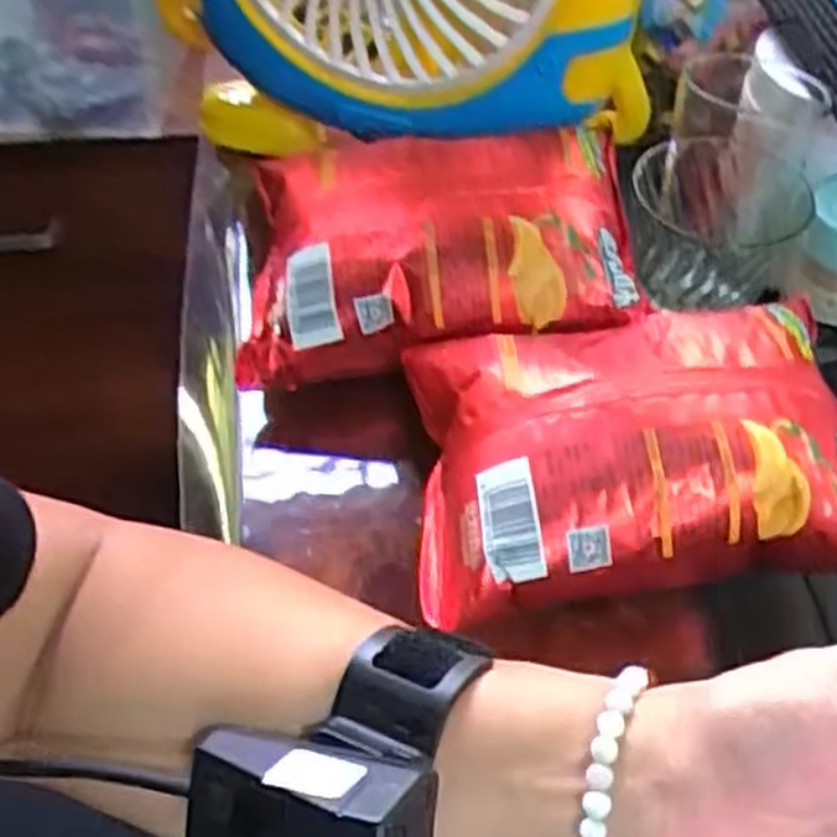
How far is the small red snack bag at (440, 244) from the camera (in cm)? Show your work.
Endpoints: (252, 291), (625, 216)
Actual size ≈ 17.1 cm
Size in pixels = √((625 - 252)² + (291 - 216)²) = 380 px
Focal length ≈ 980 px
Depth = focal length · actual size / size in pixels = 980 · 17.1 / 380 = 44.1 cm
